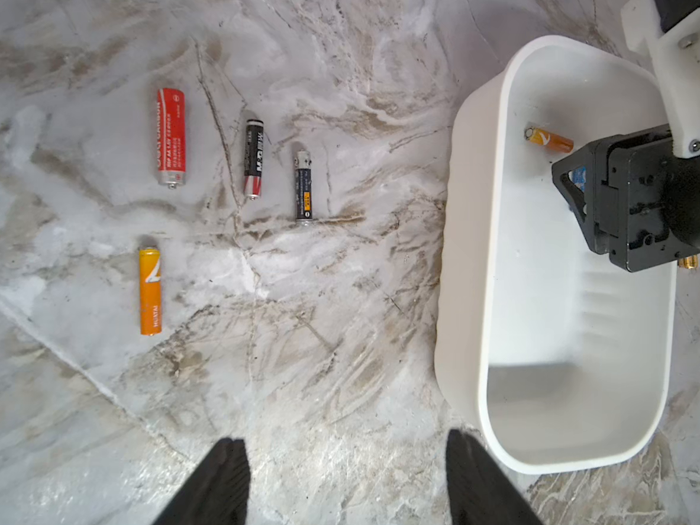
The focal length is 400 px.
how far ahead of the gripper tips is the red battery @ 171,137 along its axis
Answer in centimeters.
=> 14.8 cm
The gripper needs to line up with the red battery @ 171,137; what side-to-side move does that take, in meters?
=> 0.094 m left
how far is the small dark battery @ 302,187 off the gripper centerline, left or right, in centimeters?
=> 2.8 cm left
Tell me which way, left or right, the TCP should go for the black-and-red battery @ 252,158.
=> left
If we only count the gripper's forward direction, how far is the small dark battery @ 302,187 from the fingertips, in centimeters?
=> 16.5 cm
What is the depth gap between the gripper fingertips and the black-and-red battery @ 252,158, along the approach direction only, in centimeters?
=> 16.1 cm
